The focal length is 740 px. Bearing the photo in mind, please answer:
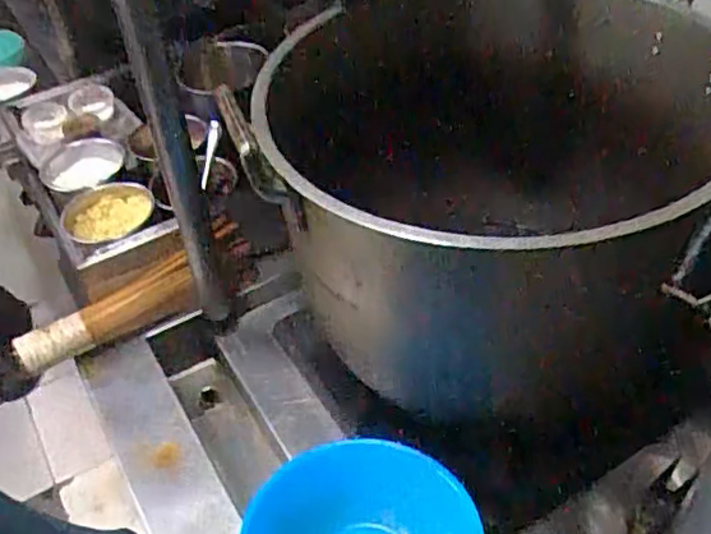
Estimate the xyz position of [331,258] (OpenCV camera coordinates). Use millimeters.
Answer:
(-30, -10, 903)

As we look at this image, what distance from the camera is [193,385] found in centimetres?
91.6

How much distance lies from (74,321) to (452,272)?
425 millimetres

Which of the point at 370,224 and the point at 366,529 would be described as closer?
the point at 370,224

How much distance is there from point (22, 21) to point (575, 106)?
1039 mm

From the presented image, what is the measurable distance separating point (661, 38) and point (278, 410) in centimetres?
57.3

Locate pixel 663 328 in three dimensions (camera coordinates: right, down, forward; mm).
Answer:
(299, 60, 720)

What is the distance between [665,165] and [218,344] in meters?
0.560

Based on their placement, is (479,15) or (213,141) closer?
(479,15)

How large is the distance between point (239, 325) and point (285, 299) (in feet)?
0.216

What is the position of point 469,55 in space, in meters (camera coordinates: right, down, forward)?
(0.119, -0.222, 0.777)

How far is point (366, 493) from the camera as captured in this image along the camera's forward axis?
2.341 feet

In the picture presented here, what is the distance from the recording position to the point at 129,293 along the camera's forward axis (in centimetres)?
86.2

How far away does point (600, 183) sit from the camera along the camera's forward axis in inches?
35.35

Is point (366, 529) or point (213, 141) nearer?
point (366, 529)

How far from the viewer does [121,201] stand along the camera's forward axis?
0.935m

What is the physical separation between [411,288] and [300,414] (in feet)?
0.652

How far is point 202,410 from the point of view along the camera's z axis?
90.7cm

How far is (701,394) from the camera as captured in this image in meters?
0.745

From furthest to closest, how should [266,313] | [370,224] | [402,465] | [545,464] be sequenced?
[266,313]
[545,464]
[402,465]
[370,224]

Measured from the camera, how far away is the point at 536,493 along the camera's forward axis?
820 mm

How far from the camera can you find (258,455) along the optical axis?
875mm

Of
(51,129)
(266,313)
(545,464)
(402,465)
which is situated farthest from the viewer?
(51,129)
